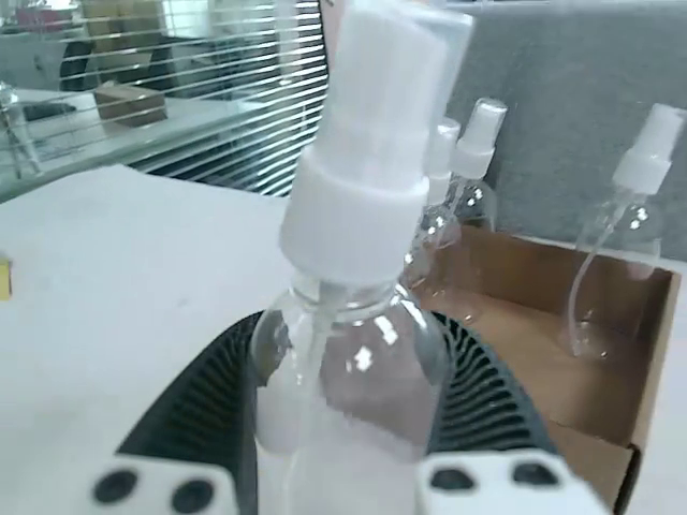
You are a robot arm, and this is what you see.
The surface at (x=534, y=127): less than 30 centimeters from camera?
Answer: no
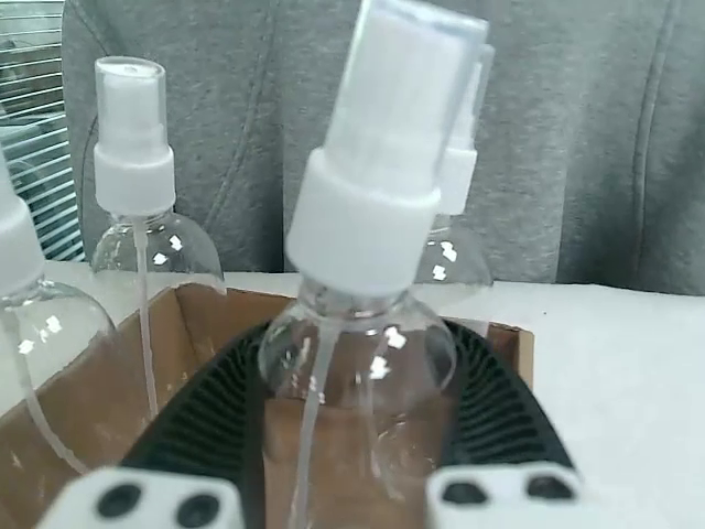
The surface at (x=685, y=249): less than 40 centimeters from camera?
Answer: yes
